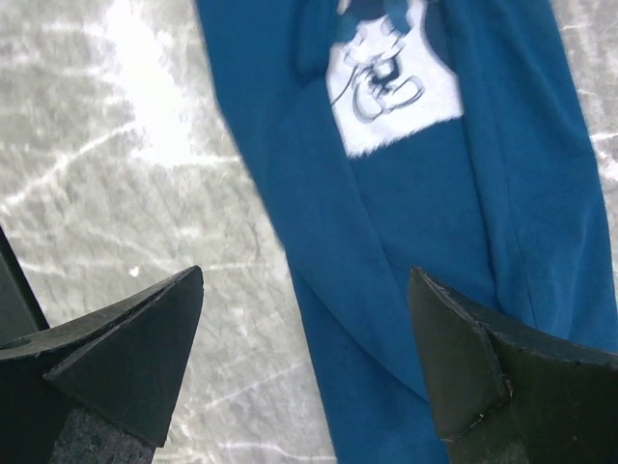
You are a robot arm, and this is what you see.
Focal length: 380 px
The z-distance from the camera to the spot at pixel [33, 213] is 263 mm.
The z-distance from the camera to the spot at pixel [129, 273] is 271 mm.
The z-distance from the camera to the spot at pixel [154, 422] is 106 mm.
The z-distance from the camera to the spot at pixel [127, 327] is 91 mm.
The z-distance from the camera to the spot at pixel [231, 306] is 278 mm.
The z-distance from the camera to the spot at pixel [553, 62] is 257 mm.
